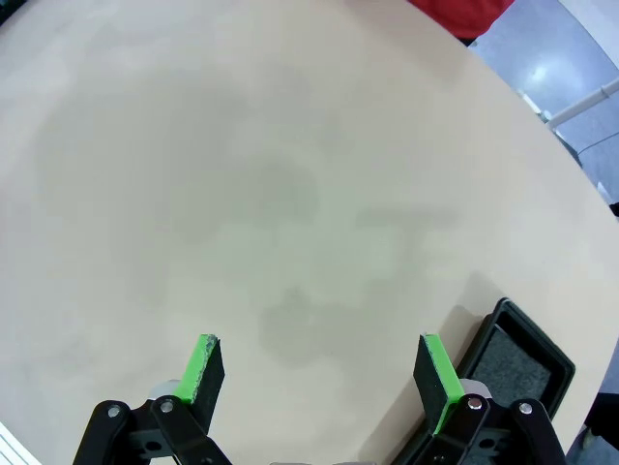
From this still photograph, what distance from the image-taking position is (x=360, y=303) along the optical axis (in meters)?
0.265

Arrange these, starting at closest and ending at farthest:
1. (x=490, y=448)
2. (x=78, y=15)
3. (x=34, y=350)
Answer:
(x=490, y=448) → (x=34, y=350) → (x=78, y=15)

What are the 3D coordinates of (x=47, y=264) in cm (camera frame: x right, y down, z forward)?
(-21.4, 2.0, 22.6)

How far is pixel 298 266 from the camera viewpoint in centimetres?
26.2

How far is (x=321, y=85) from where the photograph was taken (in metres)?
0.288

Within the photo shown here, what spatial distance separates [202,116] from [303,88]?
0.090m

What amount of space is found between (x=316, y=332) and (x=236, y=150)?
0.155 m

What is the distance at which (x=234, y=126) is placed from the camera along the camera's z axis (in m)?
0.269

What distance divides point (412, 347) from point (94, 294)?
0.258 m

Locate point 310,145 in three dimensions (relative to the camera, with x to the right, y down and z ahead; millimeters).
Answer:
(0, -77, 278)

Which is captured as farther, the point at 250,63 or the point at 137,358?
the point at 250,63

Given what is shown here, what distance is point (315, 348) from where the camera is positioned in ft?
0.836

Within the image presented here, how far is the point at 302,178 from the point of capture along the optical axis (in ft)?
0.893

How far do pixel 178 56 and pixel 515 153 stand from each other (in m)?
0.349

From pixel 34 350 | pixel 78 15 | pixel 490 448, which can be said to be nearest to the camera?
pixel 490 448

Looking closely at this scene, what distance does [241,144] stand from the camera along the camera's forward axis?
268 millimetres

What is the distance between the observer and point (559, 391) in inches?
10.26

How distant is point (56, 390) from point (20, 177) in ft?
0.613

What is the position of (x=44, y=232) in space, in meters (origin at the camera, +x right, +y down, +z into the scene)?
(-0.221, -0.007, 0.228)

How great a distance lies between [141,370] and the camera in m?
0.229

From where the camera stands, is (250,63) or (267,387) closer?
(267,387)

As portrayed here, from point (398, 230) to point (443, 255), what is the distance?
0.047m

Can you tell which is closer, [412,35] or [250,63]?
[250,63]
